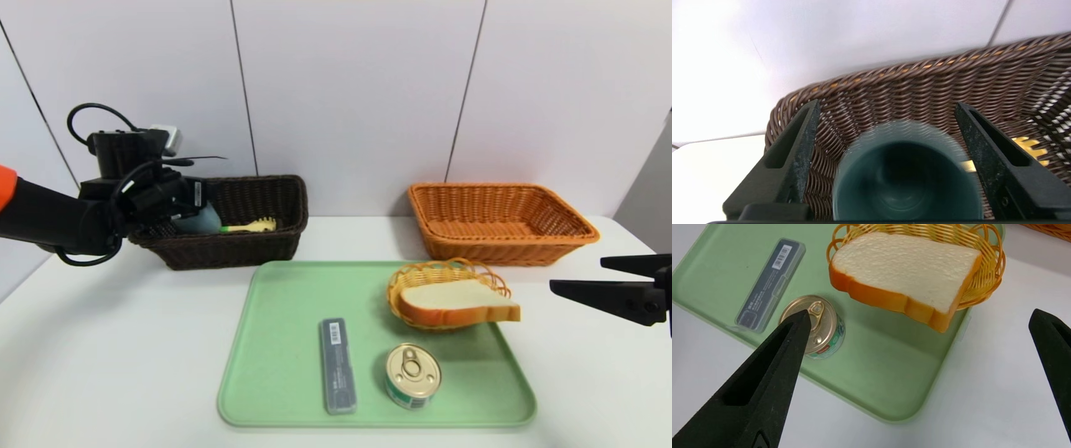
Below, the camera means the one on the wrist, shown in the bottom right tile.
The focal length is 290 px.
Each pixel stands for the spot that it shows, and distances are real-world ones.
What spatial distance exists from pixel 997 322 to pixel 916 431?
0.142m

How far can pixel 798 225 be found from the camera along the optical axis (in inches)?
15.57

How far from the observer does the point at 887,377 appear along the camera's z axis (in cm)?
30.6

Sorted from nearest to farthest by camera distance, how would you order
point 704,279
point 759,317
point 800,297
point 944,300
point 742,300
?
point 944,300 → point 800,297 → point 759,317 → point 742,300 → point 704,279

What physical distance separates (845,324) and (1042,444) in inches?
9.25

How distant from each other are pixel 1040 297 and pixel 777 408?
299 mm

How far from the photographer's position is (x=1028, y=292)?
296 mm

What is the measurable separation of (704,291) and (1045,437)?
44.0 cm

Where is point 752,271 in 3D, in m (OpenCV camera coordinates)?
(-0.157, -0.086, 0.391)

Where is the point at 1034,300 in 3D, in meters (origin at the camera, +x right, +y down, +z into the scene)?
(0.176, -0.038, 0.292)

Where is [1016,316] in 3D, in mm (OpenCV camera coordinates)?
(155, -21, 292)

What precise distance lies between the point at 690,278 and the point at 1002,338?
41.5cm

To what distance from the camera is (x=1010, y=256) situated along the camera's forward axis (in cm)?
31.3

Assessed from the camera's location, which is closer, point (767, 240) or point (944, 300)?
point (944, 300)

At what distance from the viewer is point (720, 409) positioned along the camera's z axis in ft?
0.242

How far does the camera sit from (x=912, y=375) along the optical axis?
0.300 meters

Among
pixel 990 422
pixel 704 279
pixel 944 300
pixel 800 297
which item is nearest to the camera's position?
pixel 944 300

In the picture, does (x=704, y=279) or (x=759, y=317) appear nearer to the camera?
(x=759, y=317)

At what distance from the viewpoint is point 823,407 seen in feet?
1.034

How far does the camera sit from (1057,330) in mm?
93

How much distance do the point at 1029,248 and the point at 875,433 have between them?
0.266m

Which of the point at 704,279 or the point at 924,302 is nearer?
the point at 924,302

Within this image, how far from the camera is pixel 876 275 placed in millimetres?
255
